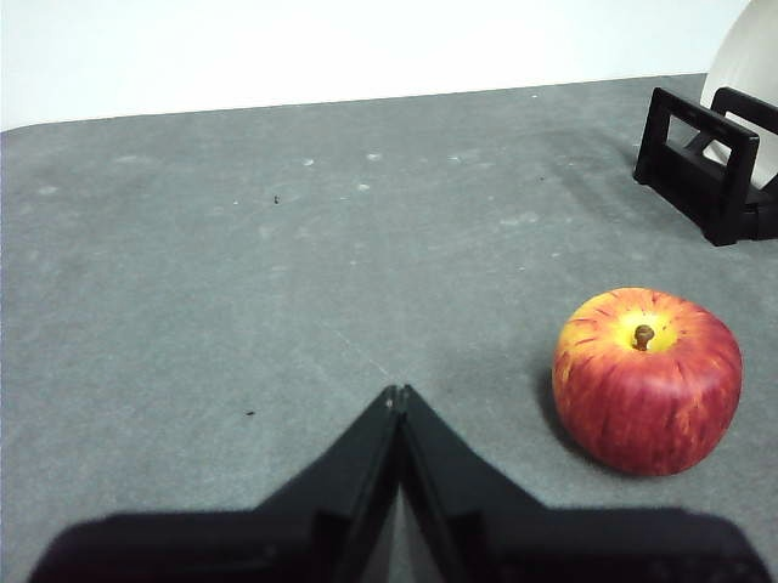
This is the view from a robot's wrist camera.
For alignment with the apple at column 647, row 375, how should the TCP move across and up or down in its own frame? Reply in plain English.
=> Aligning the claw with the apple at column 647, row 375 in the gripper's frame takes 9.2 cm to the right and 3.0 cm down.
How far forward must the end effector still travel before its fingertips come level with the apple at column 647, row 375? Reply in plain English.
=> Projected onto the approach axis, the distance from the fingertips to the apple at column 647, row 375 comes to 7.7 cm.
